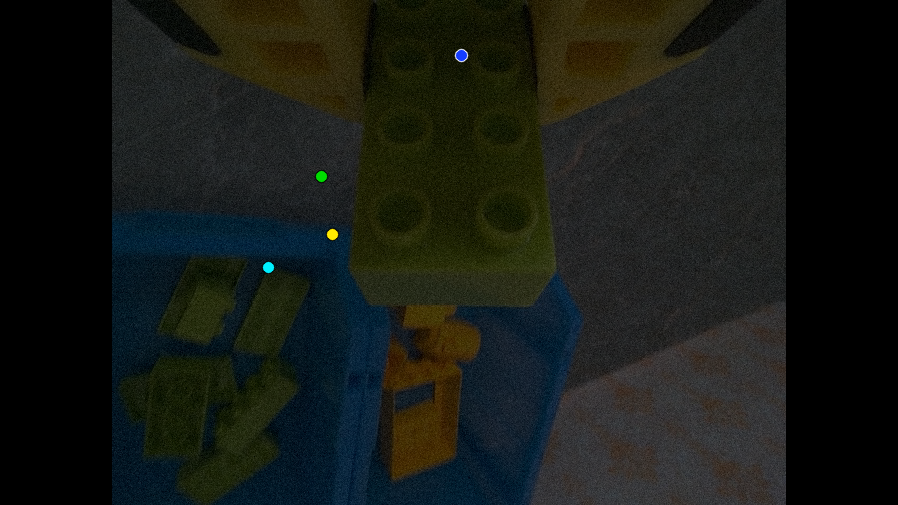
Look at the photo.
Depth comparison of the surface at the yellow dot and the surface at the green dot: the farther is the surface at the green dot.
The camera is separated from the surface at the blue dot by 3.1 in.
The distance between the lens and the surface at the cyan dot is 11.1 in.
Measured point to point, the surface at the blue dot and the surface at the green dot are 9.0 in apart.
